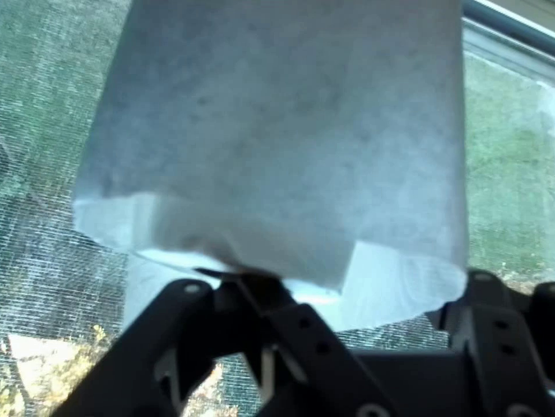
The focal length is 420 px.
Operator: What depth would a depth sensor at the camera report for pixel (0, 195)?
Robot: Around 8.5 inches.
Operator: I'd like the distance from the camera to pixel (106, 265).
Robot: 9.0 inches from the camera.
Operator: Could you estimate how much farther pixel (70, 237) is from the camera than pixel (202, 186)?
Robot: Around 3.9 inches deeper.
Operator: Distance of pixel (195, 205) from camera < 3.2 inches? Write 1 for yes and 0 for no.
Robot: 0
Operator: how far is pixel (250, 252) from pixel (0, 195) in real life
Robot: ~6.5 inches
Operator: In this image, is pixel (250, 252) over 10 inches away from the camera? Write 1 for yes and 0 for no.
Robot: 0
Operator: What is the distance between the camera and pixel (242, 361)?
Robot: About 9.5 inches from the camera.
